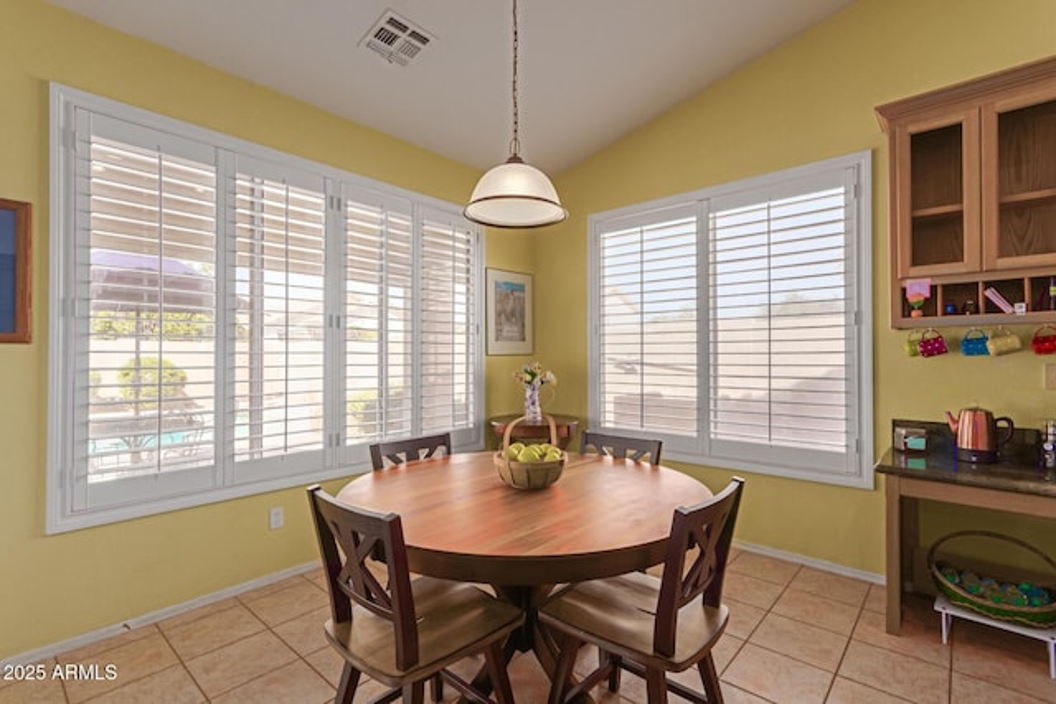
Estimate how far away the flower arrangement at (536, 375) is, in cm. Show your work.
Edges: (515, 376), (555, 374)
Actual size: about 29.4 cm
Size in pixels = sqrt((555 - 515)^2 + (376 - 374)^2) = 40 px
Focal length: about 500 px
Depth = focal length * actual size / size in pixels = 500 * 29.4 / 40 = 367.5 cm
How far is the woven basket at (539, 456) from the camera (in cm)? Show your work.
Edges: (525, 416), (525, 490)
Actual size: about 27.8 cm
Size in pixels = 490 - 416 = 74 px
Depth = focal length * actual size / size in pixels = 500 * 27.8 / 74 = 187.8 cm
